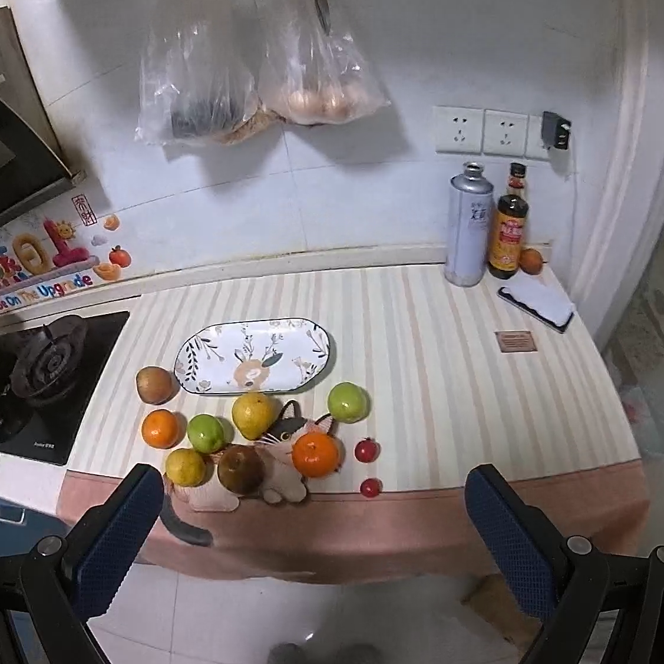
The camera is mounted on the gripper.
Q: Which side is the brown fruit at (239,466) on compared to the green apple at (347,399) in the image, right or left?
A: Left
Q: in the photo, does the brown fruit at (239,466) have to go down or up to get to the flowered oval plate at (278,354)?
A: Up
Q: With the gripper fingers opening to 3 cm, is the green apple at (347,399) narrow enough to fit between them? Return a boolean.
A: False
